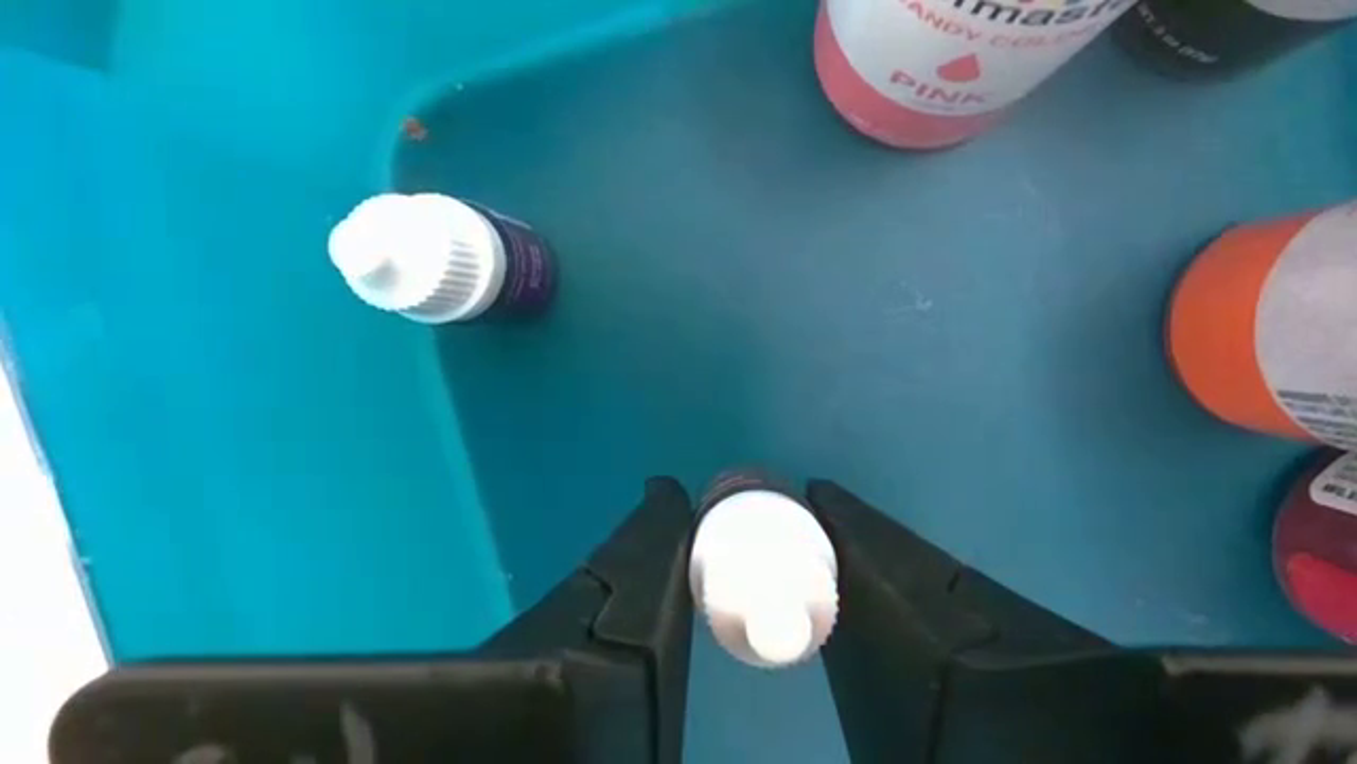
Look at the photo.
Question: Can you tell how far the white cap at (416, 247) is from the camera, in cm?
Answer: 8

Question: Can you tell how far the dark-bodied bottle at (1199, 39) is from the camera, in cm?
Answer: 10

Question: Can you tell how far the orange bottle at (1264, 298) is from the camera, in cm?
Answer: 9

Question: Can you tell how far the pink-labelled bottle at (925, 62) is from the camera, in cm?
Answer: 8

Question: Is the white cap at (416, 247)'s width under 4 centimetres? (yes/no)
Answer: yes

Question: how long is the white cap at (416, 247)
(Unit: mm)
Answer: 22

